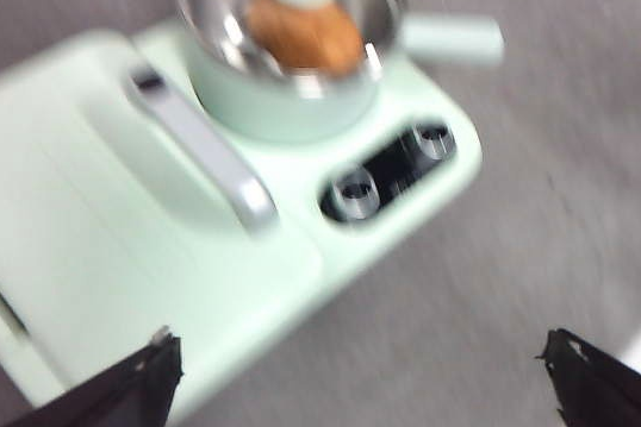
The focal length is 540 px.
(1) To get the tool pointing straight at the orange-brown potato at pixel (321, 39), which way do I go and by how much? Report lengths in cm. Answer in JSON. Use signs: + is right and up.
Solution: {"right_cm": -3.1, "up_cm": 5.7}
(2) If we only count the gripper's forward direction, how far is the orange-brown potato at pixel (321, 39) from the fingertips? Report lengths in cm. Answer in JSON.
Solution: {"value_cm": 28.2}
